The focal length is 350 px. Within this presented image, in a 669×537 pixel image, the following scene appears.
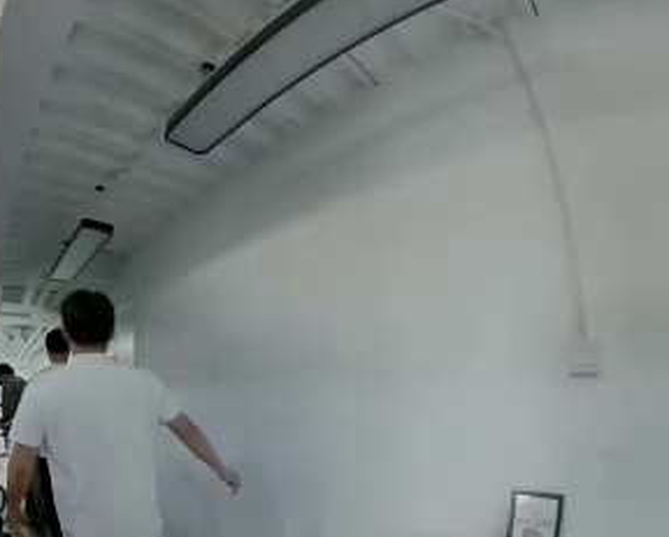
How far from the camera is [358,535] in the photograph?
110.0cm

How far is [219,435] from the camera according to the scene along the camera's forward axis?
5.754ft

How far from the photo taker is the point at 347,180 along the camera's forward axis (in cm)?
160.1

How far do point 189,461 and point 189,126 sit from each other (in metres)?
1.907

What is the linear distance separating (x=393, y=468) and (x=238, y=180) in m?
1.815

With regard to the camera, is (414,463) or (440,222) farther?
(440,222)

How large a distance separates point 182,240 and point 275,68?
66.42 inches

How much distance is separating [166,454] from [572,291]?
8.431 ft

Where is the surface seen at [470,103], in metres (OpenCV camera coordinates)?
(0.502, -0.632, 1.327)

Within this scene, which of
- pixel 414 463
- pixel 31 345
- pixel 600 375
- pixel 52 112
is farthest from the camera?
pixel 31 345

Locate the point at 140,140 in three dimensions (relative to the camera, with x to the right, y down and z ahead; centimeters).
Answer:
(-102.9, -75.7, 183.7)

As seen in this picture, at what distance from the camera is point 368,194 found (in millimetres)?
1510

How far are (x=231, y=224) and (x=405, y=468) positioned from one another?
163.6 centimetres

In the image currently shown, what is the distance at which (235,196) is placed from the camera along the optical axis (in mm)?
2134

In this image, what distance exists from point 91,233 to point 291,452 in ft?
6.056

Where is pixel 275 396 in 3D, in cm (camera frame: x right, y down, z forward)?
(-27.7, 58.9, 155.5)

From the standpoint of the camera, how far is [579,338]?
906mm

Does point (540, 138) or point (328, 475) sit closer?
point (540, 138)

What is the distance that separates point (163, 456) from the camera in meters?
2.131

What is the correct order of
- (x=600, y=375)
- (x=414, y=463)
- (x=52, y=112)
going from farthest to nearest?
(x=52, y=112)
(x=414, y=463)
(x=600, y=375)

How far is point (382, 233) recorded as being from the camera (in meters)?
1.417

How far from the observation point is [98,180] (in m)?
2.072

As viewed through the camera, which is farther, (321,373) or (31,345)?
(31,345)
